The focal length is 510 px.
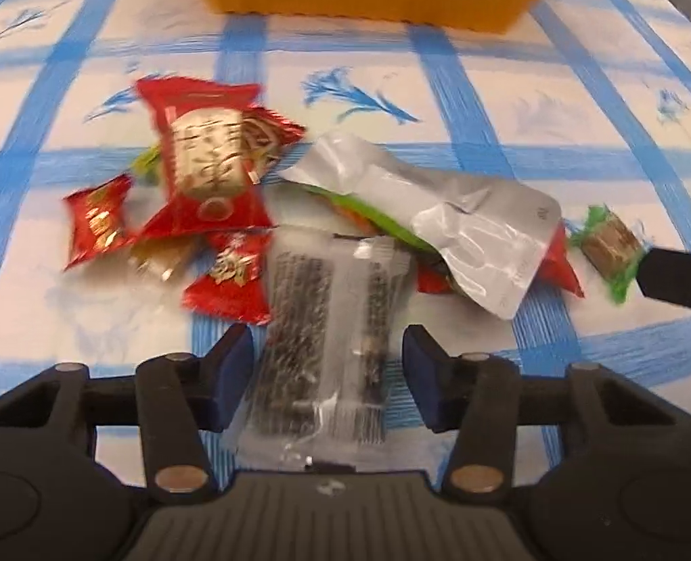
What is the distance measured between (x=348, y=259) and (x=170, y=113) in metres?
0.082

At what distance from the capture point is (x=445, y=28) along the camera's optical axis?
0.308 m

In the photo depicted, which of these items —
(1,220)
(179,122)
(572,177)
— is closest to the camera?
(179,122)

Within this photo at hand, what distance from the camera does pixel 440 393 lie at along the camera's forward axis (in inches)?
3.96

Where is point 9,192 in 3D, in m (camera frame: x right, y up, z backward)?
(-0.158, 0.036, -0.197)

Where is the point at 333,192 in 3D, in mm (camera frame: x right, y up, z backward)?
(-4, 34, -195)

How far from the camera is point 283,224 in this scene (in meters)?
0.186

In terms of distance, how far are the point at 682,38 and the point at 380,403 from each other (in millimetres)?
463

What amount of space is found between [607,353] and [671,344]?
0.121 feet

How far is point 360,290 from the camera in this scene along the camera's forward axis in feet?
0.530

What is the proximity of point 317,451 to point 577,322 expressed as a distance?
0.389 feet

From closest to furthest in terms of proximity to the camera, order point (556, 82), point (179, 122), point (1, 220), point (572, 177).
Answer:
point (179, 122)
point (1, 220)
point (572, 177)
point (556, 82)

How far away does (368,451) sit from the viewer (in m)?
0.139

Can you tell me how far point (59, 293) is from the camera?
6.87 inches

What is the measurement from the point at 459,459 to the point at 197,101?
0.154 meters

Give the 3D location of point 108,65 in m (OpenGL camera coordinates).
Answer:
(-0.140, 0.123, -0.254)

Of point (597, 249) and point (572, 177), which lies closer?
point (597, 249)

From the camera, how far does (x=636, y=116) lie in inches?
10.91

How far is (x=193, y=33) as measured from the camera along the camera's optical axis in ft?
0.912

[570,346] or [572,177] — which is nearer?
[570,346]

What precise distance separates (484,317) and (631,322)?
0.070m

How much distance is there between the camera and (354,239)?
0.178m

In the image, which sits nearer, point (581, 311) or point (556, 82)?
point (581, 311)
